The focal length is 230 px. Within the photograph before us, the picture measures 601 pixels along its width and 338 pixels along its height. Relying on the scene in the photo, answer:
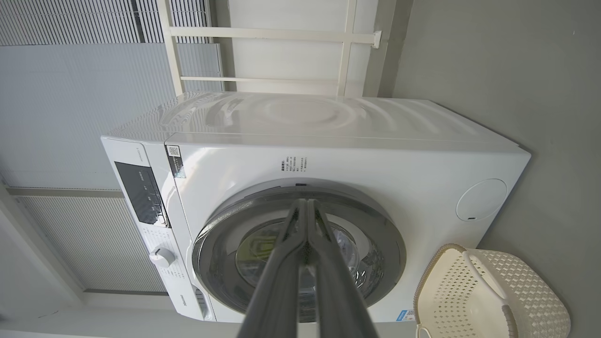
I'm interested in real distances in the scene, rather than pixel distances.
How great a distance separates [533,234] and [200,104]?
2.600 ft

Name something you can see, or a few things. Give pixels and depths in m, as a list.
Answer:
- washing machine [329,159]: 0.421 m

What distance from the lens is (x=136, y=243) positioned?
5.420 feet

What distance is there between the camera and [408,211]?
47.8 cm

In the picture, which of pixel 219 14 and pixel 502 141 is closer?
pixel 502 141

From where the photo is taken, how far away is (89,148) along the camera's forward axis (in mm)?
1291

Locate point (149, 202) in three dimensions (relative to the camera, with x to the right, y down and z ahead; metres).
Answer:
(-0.298, 0.072, 0.451)

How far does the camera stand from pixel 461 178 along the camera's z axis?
17.39 inches

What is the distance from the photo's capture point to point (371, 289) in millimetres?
520

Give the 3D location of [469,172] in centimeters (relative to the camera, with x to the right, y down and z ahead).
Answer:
(32.4, 1.2, 43.6)

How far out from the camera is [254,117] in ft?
1.757

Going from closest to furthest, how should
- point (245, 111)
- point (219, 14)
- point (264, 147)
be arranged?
point (264, 147) → point (245, 111) → point (219, 14)

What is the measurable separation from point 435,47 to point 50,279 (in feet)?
9.462

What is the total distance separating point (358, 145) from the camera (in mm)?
434

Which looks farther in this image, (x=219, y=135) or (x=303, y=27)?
(x=303, y=27)

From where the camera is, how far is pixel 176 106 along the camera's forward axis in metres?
0.570

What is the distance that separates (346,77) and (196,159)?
87.7 cm

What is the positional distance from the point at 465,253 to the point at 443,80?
20.17 inches
